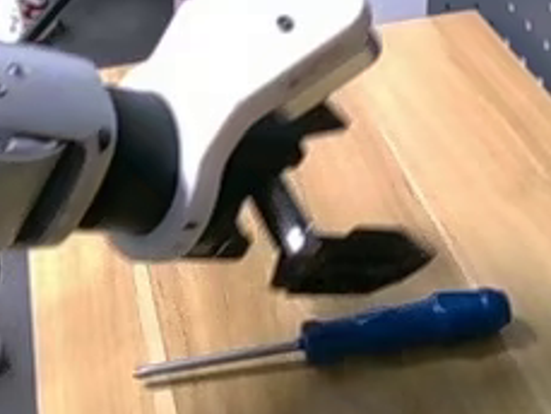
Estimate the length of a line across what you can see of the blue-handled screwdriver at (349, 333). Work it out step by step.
Physical size ≈ 15.5 cm
Opposite edges: (137, 369), (509, 307)
Size in the image = √((509 − 137)² + (369 − 307)²) = 377 px
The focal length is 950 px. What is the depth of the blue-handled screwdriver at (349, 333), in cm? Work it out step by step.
Depth = focal length × physical size ÷ size in the image = 950 × 15.5 ÷ 377 = 39.1 cm
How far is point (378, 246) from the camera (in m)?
0.37
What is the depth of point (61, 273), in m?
0.45
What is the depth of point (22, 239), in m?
0.29
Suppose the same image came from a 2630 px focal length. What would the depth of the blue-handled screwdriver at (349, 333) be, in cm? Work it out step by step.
Depth = focal length × physical size ÷ size in the image = 2630 × 15.5 ÷ 377 = 108.1 cm
